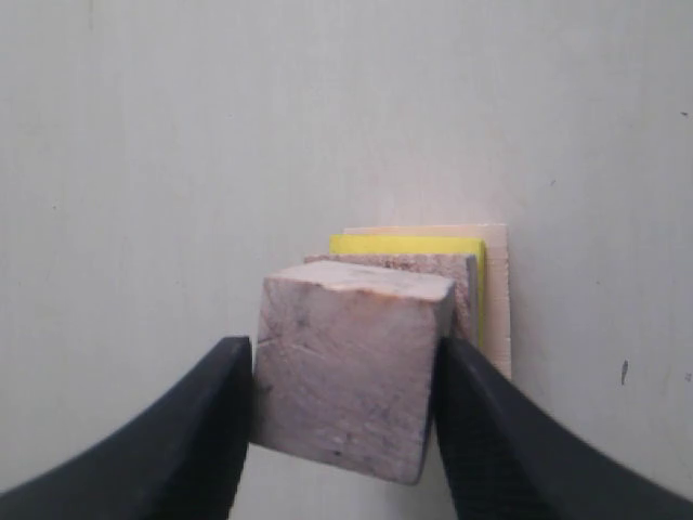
In camera coordinates, the point at x=574, y=106 has a depth of 319 millimeters.
Between the point at x=487, y=450 and the point at x=159, y=258, the one more in the foreground is the point at x=487, y=450.
The distance from the camera to the point at x=691, y=106 comes out to 303 millimeters.
Of the pair the point at x=269, y=138 and the point at x=394, y=427, the one farther out is the point at x=269, y=138.
The point at x=575, y=328 lies at roughly 313 millimeters from the camera.
